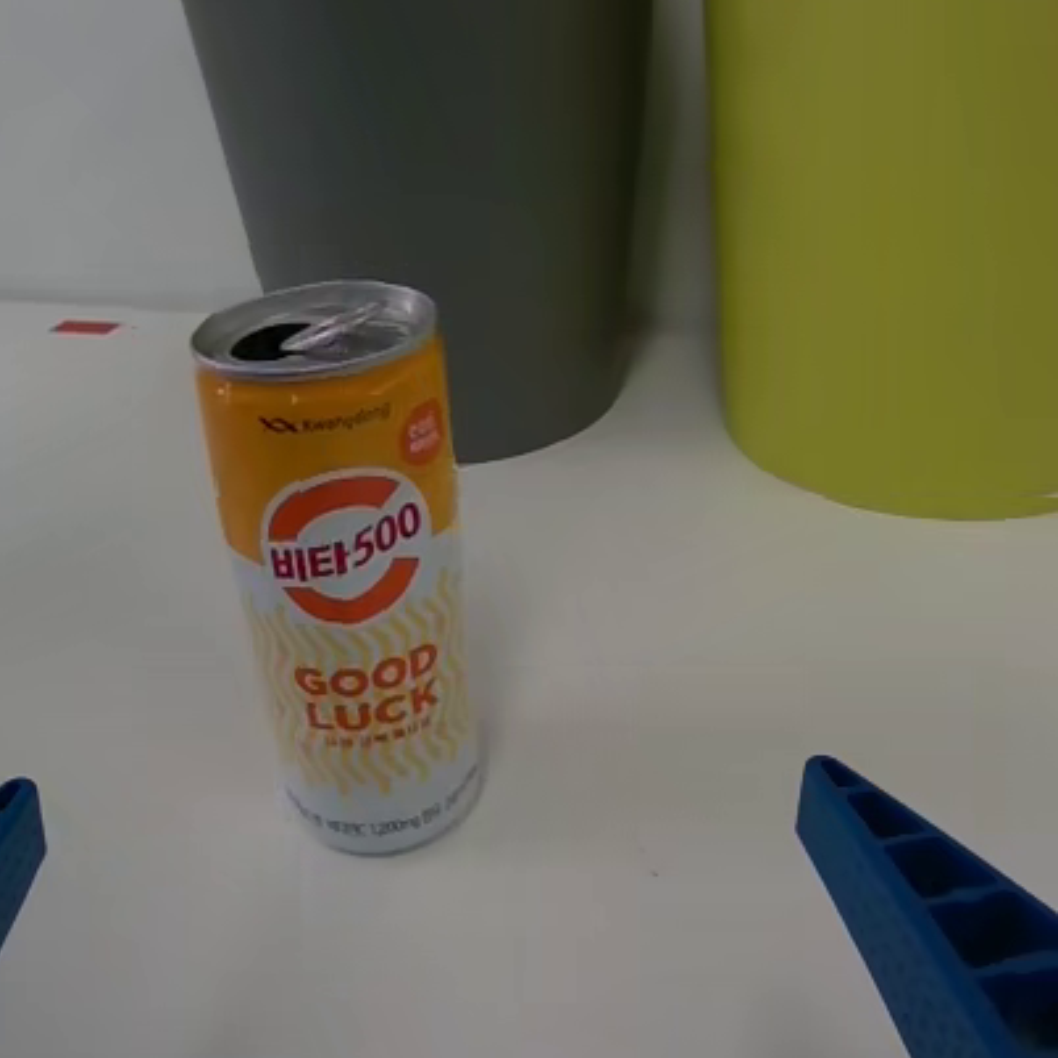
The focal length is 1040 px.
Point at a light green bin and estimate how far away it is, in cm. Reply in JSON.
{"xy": [885, 127], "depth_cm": 30.7}
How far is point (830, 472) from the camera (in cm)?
38.3
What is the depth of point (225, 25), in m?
0.368
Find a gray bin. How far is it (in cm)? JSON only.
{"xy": [443, 117], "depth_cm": 36.3}
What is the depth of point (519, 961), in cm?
22.8
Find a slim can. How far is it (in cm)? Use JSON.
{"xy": [348, 564], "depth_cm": 21.4}
